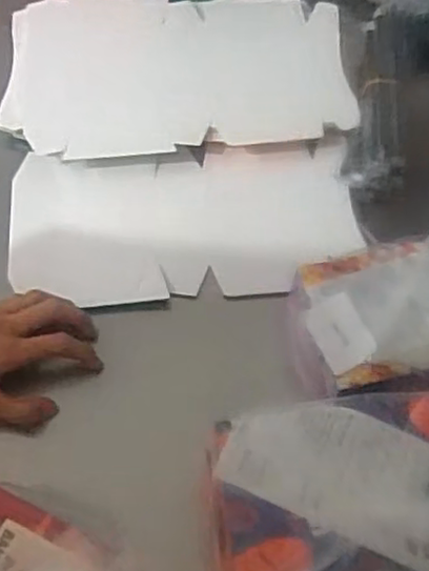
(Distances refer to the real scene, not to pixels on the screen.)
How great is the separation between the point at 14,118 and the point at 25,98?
30 mm

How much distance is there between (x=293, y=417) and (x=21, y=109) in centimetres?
44.5

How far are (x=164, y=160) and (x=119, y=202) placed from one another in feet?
0.199

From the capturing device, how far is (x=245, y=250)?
0.656 metres

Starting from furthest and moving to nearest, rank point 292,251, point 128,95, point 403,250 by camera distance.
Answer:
point 128,95 → point 292,251 → point 403,250

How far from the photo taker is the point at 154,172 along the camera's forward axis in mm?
689

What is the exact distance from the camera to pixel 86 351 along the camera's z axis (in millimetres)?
584

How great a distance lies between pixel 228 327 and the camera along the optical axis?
24.85 inches

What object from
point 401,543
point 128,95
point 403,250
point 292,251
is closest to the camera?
point 401,543

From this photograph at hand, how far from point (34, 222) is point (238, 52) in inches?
11.17

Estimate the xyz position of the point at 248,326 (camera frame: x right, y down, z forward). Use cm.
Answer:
(3.0, 3.7, 63.0)

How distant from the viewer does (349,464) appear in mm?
451

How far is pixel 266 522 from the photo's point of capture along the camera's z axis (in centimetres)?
43.4

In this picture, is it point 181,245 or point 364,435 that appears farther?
point 181,245

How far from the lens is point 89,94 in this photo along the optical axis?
0.732 m

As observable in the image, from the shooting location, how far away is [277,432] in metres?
0.459

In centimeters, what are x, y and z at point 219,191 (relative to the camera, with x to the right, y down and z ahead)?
(0.5, -9.0, 68.6)

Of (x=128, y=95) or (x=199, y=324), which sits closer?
(x=199, y=324)

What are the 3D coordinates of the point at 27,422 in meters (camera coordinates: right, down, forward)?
(-0.153, 0.112, 0.575)

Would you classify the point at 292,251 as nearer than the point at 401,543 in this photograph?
No

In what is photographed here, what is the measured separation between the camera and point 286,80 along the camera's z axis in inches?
28.54

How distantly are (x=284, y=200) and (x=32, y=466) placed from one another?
1.098ft

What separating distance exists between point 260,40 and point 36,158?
27.0 centimetres
